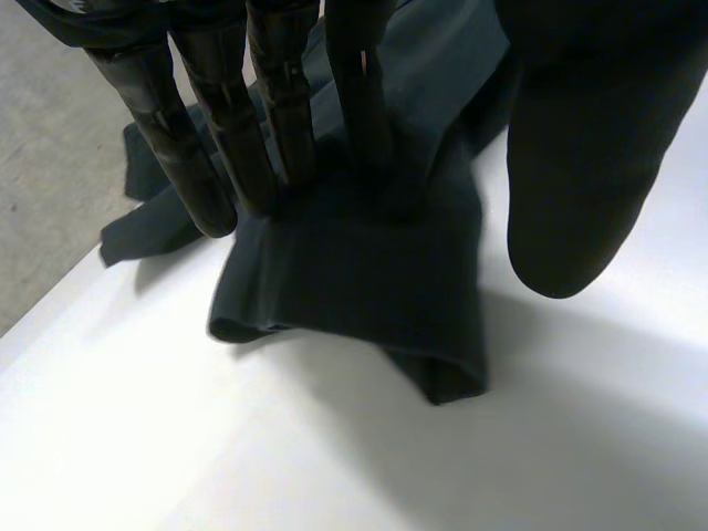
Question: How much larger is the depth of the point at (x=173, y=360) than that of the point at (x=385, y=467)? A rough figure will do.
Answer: It's 11 cm deeper.

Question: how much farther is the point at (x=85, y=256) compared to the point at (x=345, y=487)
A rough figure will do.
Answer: Depth difference is 46 cm.

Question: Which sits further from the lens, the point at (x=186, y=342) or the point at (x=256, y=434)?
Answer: That's the point at (x=186, y=342).

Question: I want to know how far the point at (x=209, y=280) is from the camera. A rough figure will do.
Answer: Roughly 30 cm.

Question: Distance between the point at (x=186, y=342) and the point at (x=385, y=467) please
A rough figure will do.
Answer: roughly 16 cm

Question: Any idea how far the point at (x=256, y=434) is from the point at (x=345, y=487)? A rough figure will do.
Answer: About 5 cm, straight-line.

